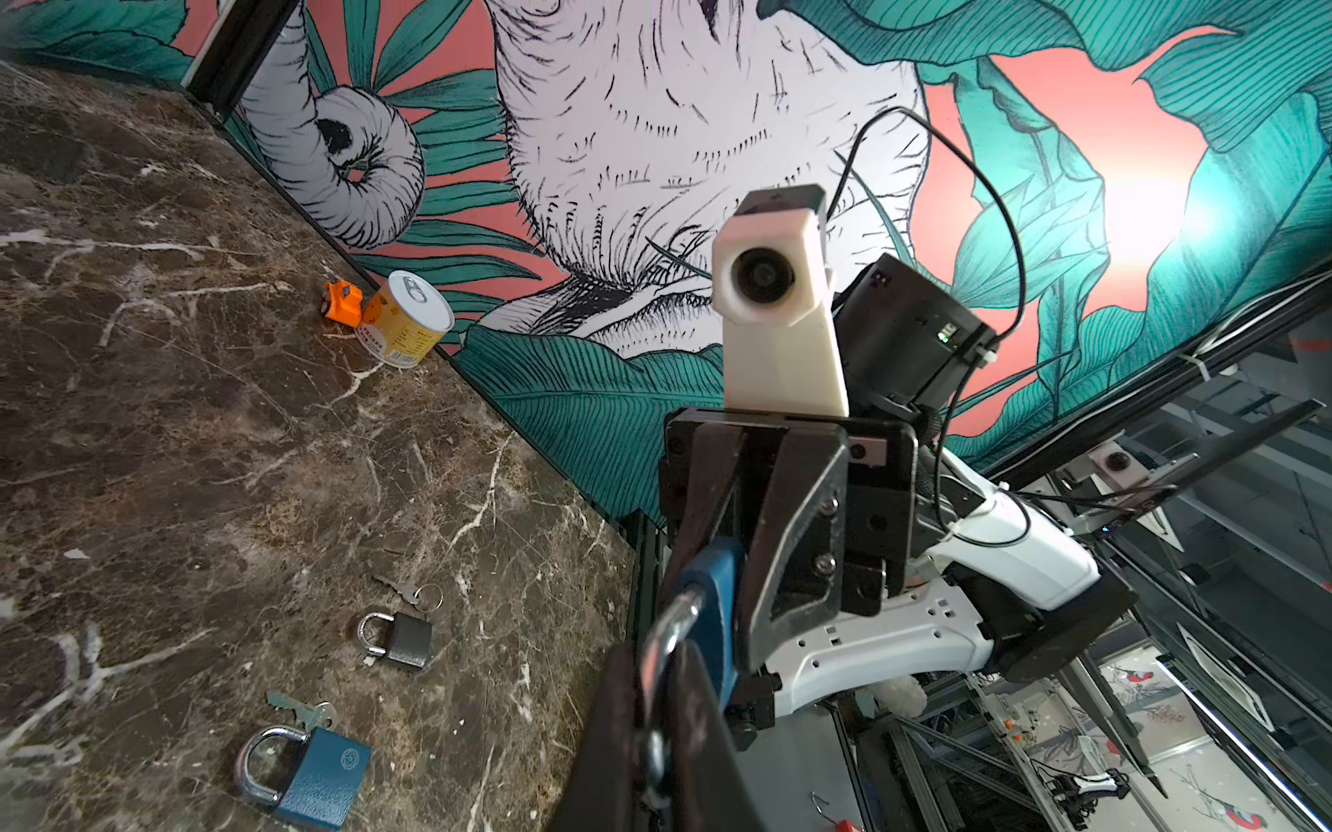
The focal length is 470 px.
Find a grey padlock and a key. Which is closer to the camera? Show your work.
Grey padlock: pixel (409, 631), depth ≈ 33.5 cm
Key: pixel (312, 717), depth ≈ 27.3 cm
Depths: 27.3 < 33.5
Closer: key
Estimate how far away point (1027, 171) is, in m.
0.538
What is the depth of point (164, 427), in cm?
30.0
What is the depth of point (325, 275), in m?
0.495
